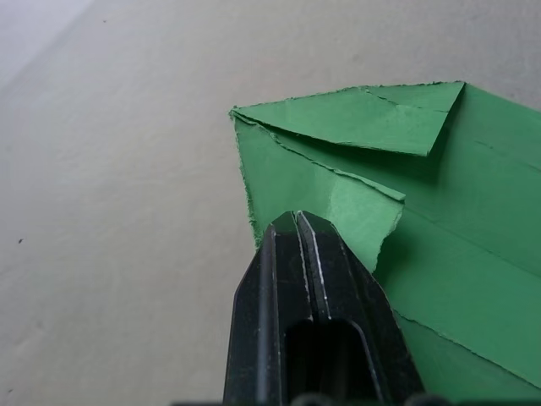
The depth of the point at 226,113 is 13.0 centimetres.
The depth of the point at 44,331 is 9.6 centimetres.
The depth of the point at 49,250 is 10.8 centimetres.
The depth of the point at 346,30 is 14.6 centimetres.
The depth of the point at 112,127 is 13.0 centimetres.
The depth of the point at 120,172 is 12.0 centimetres.
